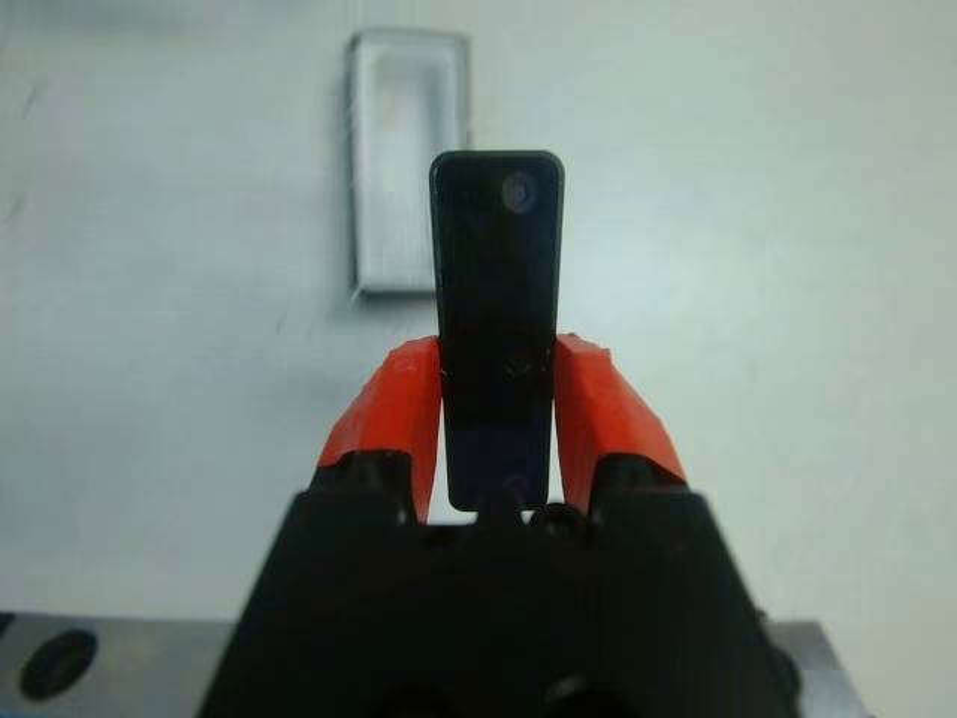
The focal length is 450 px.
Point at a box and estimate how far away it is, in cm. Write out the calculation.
Position in the image: (405, 166)
Endpoints: (408, 29), (408, 293)
Size in the image = 293 − 29 = 264 px
True size ≈ 11.0 cm
Depth = focal length × true size / size in the image = 450 × 11.0 / 264 = 18.8 cm
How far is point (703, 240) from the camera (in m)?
0.219
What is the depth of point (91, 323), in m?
0.175
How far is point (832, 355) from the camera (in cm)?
22.7
